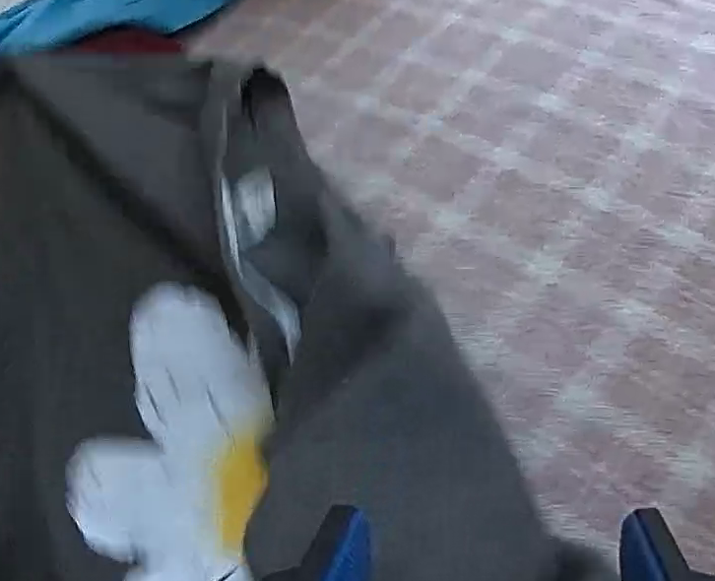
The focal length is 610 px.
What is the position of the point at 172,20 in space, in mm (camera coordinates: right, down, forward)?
(-156, -216, 436)

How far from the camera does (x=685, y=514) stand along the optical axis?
152 mm

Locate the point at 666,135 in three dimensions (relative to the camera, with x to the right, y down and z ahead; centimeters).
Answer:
(13.2, -7.3, 23.6)

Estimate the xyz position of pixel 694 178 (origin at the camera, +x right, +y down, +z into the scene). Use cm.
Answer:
(13.6, -5.0, 21.9)

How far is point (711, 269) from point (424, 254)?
0.112 meters

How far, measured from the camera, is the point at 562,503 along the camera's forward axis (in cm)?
16.8

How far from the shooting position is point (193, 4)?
444 millimetres

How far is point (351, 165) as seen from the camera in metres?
0.287

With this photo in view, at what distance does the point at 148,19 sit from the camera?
429mm

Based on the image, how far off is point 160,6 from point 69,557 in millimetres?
410

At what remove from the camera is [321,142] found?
0.306m

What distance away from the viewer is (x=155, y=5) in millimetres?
438

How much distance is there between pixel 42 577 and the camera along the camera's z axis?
7.57 inches

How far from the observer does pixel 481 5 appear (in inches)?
13.15
